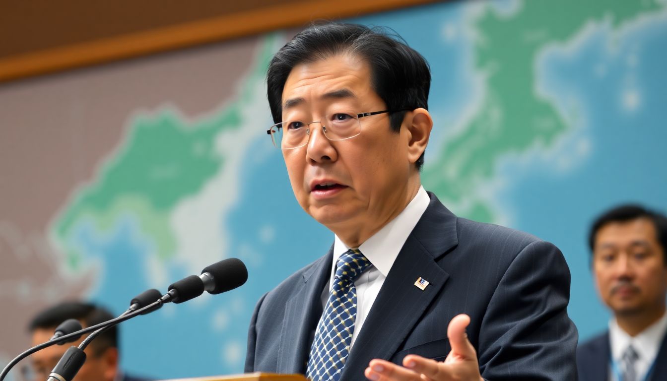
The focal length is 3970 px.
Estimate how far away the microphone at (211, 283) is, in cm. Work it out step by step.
Opposite edges: (164, 301), (248, 273)
Actual size across the line of sight ≈ 10.6 cm
Apparent size = √((248 − 164)² + (301 − 273)²) = 89 px
Depth = focal length × actual size ÷ apparent size = 3970 × 10.6 ÷ 89 = 472.8 cm
